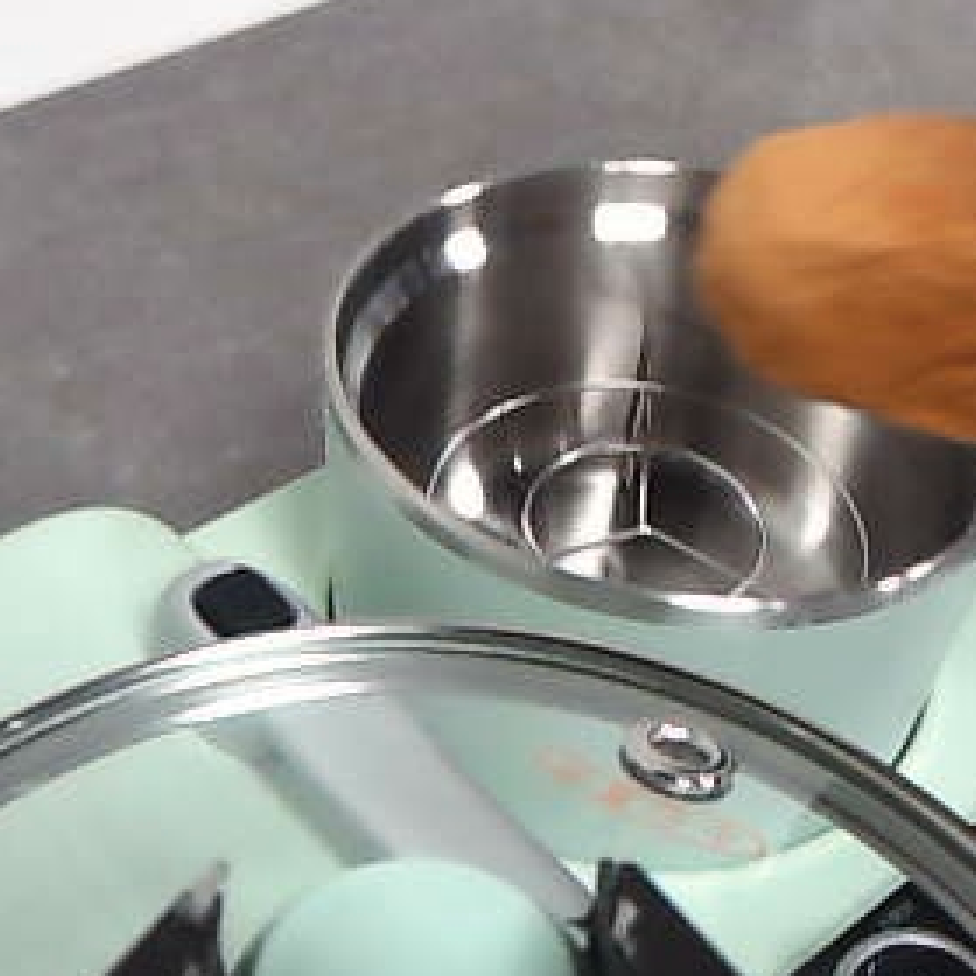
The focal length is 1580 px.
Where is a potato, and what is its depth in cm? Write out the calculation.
Position in the image: (911, 274)
Edges: (883, 417), (968, 121)
Apparent span = sqrt((968 - 883)**2 + (417 - 121)**2) = 308 px
Physical span ~ 4.8 cm
Depth = focal length * physical span / apparent span = 1580 * 4.8 / 308 = 24.6 cm
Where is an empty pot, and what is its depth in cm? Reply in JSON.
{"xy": [666, 446], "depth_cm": 42.4}
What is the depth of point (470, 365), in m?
0.41
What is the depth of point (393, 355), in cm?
38.1
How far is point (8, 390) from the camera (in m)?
0.56
